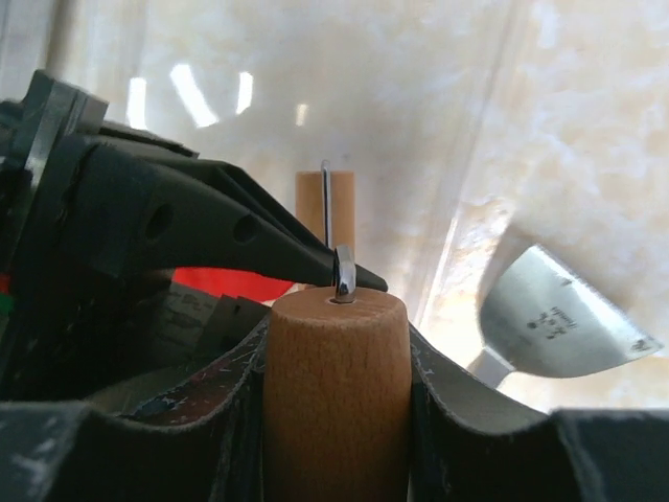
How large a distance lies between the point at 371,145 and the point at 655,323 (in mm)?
206

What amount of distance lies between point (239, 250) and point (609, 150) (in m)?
0.23

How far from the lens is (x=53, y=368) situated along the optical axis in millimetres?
101

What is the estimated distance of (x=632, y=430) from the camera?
3.2cm

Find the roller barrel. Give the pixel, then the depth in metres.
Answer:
[337,397], 0.079 metres

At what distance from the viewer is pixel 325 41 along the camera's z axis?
269 mm

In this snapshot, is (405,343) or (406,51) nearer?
(405,343)

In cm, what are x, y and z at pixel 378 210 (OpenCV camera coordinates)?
(2.8, -2.5, 28.4)

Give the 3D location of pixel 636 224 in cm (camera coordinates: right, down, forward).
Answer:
(17.8, -1.6, 25.8)

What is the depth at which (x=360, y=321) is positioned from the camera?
3.27 inches

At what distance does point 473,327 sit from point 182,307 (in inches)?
7.75

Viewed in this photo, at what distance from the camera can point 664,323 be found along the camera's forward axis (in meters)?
0.27

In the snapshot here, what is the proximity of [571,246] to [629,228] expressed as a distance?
0.112ft

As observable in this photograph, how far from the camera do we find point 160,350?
0.423 ft

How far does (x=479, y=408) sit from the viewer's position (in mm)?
71

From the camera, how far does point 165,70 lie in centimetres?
29.0

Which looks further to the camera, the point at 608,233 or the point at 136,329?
the point at 608,233
